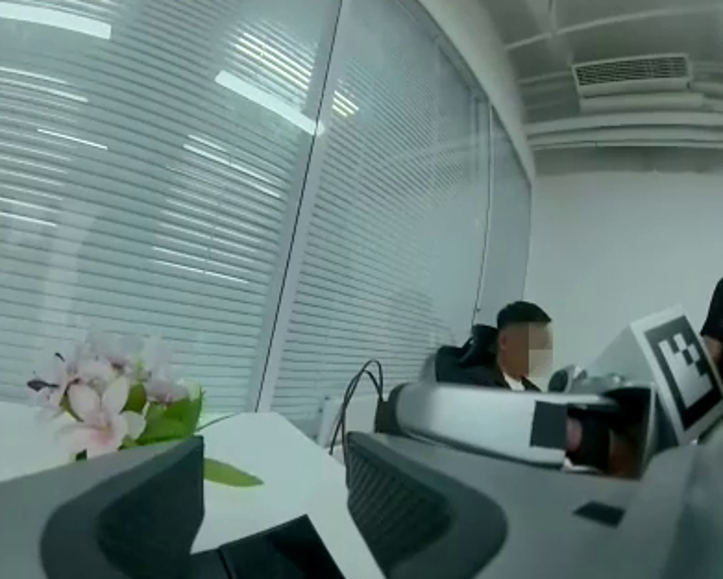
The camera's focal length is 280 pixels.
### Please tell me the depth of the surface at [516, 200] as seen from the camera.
196.3 cm

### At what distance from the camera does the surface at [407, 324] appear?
95.5 cm

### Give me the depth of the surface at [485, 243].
145.4 cm

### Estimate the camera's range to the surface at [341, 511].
30.2 cm

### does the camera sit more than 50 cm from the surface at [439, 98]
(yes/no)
Yes

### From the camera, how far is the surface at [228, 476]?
16.9 cm

